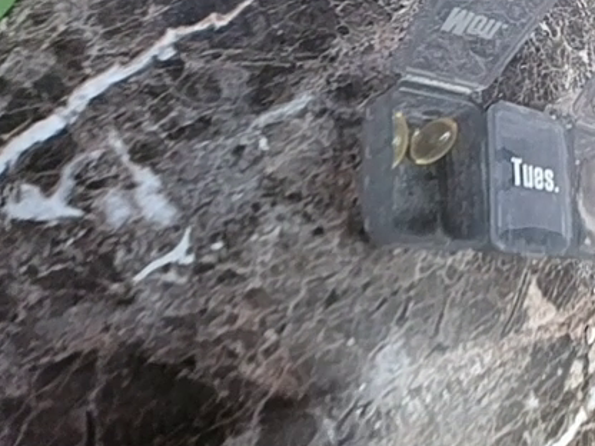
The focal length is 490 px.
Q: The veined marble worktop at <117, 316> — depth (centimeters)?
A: 11.0 cm
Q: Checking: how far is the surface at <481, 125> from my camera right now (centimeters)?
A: 11.7 cm
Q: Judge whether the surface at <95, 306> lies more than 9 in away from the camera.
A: no
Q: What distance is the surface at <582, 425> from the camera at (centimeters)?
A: 13.6 cm
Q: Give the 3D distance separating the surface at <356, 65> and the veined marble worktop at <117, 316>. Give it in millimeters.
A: 92 mm
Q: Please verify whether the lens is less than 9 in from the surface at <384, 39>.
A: yes
